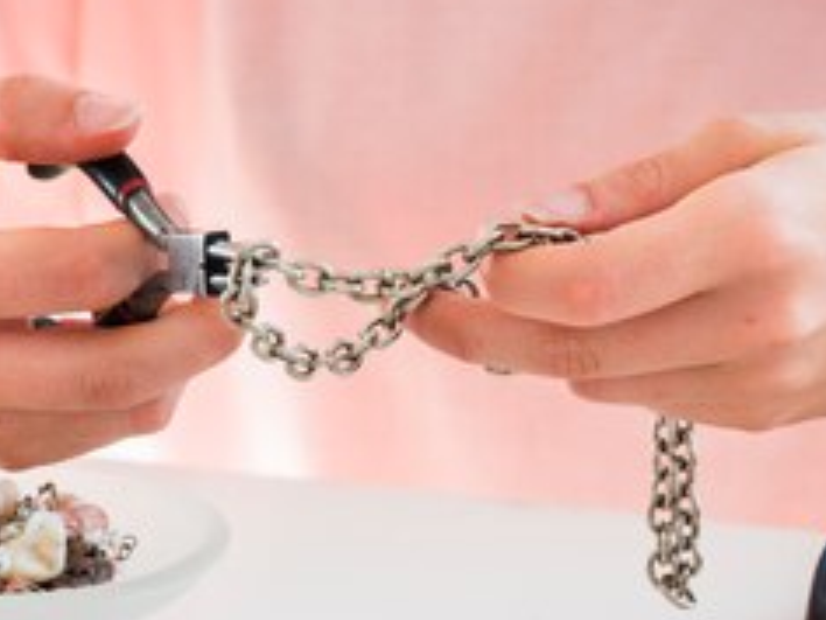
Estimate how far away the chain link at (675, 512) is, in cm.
96.7
